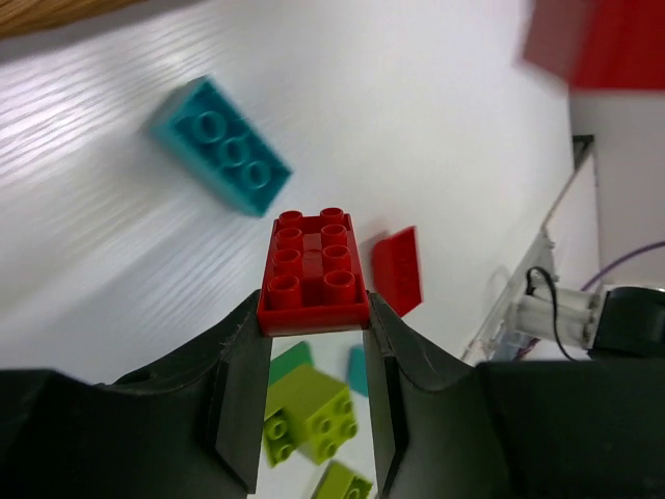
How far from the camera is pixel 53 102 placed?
0.157 m

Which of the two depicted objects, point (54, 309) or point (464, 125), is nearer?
point (54, 309)

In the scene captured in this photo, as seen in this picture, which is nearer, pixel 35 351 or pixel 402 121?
pixel 35 351

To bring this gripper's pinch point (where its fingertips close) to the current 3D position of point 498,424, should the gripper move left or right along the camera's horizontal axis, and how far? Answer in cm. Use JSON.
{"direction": "right", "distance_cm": 2.2}

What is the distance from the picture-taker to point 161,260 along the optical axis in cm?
19.5

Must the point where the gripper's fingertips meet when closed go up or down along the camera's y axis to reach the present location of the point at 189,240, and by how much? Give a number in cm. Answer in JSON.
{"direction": "up", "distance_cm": 2.3}

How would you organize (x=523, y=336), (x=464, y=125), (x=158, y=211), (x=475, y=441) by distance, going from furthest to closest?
(x=523, y=336)
(x=464, y=125)
(x=158, y=211)
(x=475, y=441)

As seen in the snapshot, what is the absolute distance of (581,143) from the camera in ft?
2.050

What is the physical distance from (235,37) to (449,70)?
20.5 centimetres

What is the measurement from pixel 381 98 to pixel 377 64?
0.87 inches

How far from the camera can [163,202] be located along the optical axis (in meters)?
0.191

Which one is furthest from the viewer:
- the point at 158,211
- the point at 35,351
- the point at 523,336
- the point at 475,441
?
the point at 523,336

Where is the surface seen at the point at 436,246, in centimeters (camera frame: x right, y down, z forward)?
(9.0, -0.3, 36.4)

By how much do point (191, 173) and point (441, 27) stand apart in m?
0.247

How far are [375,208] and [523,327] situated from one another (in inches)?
11.72

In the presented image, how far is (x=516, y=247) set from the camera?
0.491m

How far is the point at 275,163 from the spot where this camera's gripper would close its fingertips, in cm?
9.1

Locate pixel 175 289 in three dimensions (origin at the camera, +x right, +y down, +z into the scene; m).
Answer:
(-0.080, 0.020, 0.201)

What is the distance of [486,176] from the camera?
41.3 centimetres

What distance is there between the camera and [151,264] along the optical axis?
191mm

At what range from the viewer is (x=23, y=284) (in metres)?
0.158

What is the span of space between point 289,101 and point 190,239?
0.320 feet

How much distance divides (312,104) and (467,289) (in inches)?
10.16

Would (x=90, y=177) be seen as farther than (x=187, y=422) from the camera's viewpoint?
Yes

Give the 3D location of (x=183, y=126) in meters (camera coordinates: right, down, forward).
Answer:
(-0.066, -0.053, 0.175)

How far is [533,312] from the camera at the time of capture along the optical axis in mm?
473

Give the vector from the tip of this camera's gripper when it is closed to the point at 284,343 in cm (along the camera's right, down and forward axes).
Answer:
(-2.6, 4.0, 10.6)
